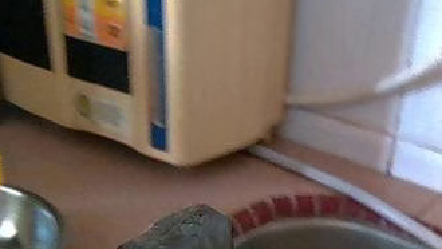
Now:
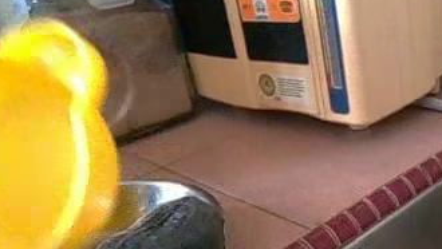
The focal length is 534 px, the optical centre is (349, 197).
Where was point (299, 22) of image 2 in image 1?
[126, 50]
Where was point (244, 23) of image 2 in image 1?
[65, 36]
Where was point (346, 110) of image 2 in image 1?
[165, 147]
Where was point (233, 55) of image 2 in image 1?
[49, 67]
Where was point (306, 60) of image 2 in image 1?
[128, 90]
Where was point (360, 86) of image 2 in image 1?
[183, 126]
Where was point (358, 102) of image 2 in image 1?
[179, 141]
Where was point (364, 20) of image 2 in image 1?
[195, 64]
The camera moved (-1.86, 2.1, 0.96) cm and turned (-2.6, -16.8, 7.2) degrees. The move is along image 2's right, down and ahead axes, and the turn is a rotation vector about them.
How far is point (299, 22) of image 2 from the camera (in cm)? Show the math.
Same point in image 1: (126, 50)
Lens distortion: small
Without the rotation = (126, 50) rotated by (2.6, 16.8, -7.2) degrees = (276, 54)
Parallax in y = 54 - 22 = 32 px
Pixels from centre = 54 - 197 = -143 px
Depth = (focal length × move down - pixels from centre × move ahead) / parallax = (534 × 2.1 - (-143) × 0.96) / 32 = (1121.4 - (-137.28)) / 32 = 1258.68 / 32 = 39.3 cm
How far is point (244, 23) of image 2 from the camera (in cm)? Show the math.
Same point in image 1: (65, 36)
Lens distortion: small
Without the rotation = (65, 36) rotated by (2.6, 16.8, -7.2) degrees = (224, 52)
Parallax in y = 52 - 23 = 29 px
Pixels from centre = 52 - 197 = -145 px
Depth = (focal length × move down - pixels from centre × move ahead) / parallax = (534 × 2.1 - (-145) × 0.96) / 29 = (1121.4 - (-139.2)) / 29 = 1260.6 / 29 = 43.5 cm
